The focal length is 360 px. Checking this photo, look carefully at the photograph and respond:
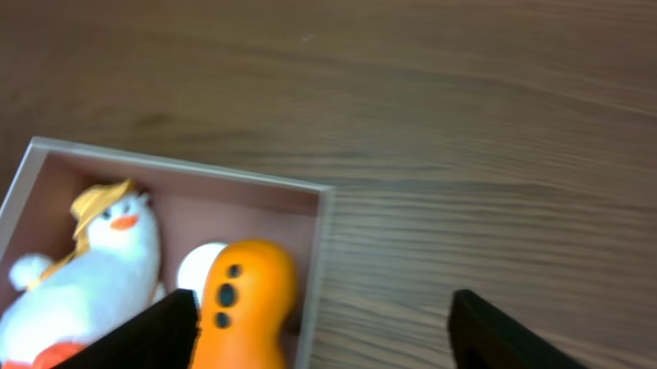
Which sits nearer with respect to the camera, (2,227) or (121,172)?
(2,227)

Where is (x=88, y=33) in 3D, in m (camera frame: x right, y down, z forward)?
(-0.242, -0.152, 0.348)

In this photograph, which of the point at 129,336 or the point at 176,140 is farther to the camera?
the point at 176,140

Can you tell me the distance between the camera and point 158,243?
0.886ft

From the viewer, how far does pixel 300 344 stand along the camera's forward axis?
26.7 centimetres

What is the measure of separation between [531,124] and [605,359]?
0.648 ft

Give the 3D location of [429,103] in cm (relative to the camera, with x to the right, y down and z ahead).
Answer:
(9.4, -7.6, 33.8)

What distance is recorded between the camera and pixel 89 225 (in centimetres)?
24.5

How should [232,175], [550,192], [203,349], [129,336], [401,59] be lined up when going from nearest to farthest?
[129,336] < [203,349] < [232,175] < [550,192] < [401,59]

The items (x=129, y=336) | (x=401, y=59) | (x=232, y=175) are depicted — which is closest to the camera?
(x=129, y=336)

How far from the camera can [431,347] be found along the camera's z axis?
278 mm

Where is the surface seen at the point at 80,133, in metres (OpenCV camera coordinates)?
(-0.226, -0.047, 0.317)

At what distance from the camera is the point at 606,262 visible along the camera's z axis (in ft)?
0.99

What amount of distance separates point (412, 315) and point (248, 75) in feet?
0.84

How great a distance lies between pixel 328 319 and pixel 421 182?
139 mm

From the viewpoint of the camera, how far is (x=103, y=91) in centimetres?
33.0

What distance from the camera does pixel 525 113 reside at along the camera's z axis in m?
0.34

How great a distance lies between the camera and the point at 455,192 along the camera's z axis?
1.029 feet

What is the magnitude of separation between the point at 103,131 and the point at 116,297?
0.17m

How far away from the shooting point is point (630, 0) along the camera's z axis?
1.248ft

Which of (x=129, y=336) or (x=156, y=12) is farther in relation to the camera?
(x=156, y=12)

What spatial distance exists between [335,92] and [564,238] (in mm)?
235

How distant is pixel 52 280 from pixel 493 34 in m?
0.42
